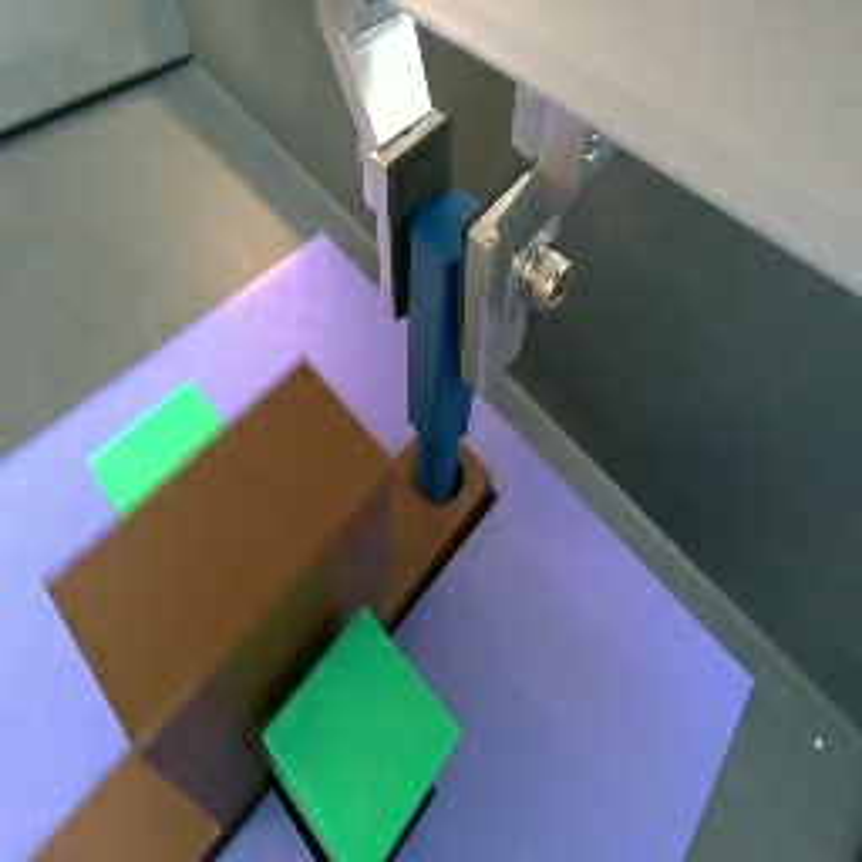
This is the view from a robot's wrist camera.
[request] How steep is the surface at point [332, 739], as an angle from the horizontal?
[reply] approximately 1°
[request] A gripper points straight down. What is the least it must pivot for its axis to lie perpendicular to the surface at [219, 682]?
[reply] approximately 87°
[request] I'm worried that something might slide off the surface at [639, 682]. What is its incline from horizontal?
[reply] approximately 1°
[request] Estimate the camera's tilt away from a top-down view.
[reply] approximately 36°
